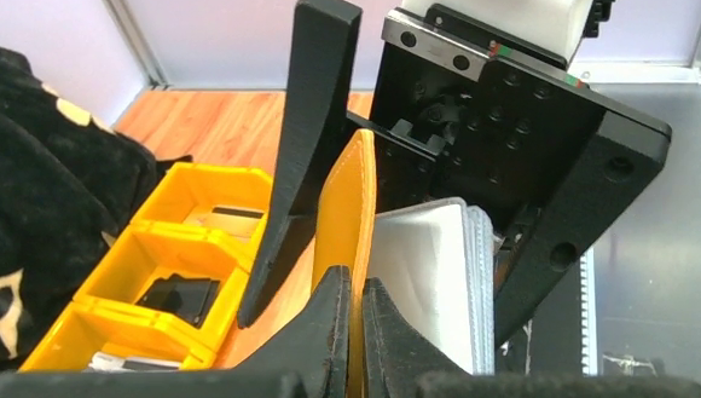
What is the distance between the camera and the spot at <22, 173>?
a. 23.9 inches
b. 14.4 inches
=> a. 23.9 inches
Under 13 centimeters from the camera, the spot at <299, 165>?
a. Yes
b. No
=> b. No
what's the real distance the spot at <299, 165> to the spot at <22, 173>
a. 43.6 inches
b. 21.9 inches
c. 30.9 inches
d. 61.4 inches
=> b. 21.9 inches
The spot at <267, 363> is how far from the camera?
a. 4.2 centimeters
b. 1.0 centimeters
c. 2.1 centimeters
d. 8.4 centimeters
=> d. 8.4 centimeters
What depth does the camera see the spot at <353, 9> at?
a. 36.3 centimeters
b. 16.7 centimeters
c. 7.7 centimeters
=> b. 16.7 centimeters
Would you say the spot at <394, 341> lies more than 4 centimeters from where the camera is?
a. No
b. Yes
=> b. Yes
